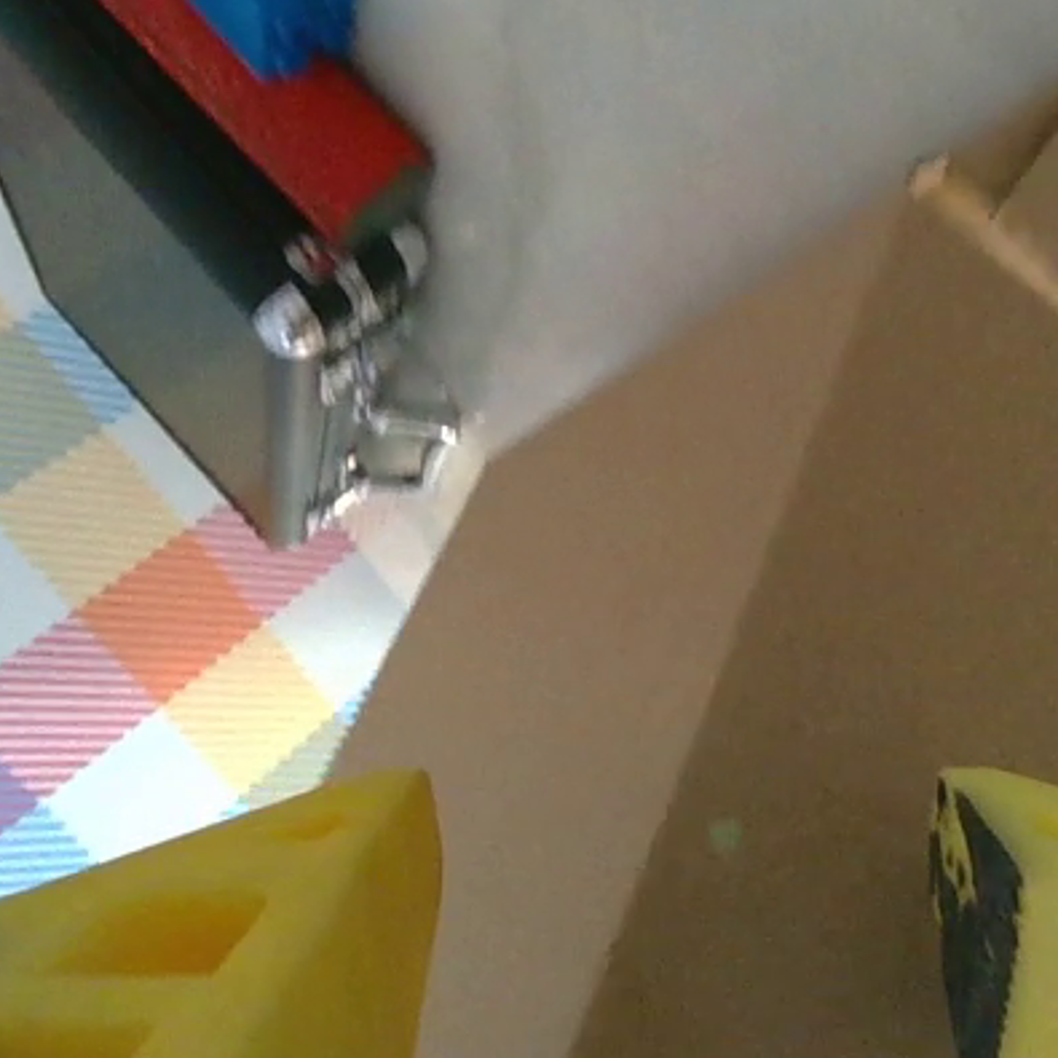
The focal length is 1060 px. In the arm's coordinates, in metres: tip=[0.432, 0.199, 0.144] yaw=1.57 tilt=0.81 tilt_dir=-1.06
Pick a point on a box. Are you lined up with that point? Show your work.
Box: at (893, 585)
Spot straight below the gripper: (809, 685)
Gap right in the image ≈ -0.001 m
Gap up in the image ≈ -0.002 m
Image right, in the arm's axes = (cos(yaw), sin(yaw)) = (cos(1.57), sin(1.57)) = (0.001, 1.000)
Image up, in the arm's axes = (-sin(yaw), cos(yaw)) = (-1.000, 0.001)
Move = gap right × image right + gap up × image up = -0.001 × (0.001, 1.000) + (-0.002) × (-1.000, 0.001) = (0.002, -0.001) m
New position = tip + move = (0.432, 0.199) + (0.002, -0.001) = (0.434, 0.198) m
Length of the move = √(0.002² + (-0.001)²) = 0.002 m
Lined up (within 0.02 m)? 0.002 < 0.02, so yes
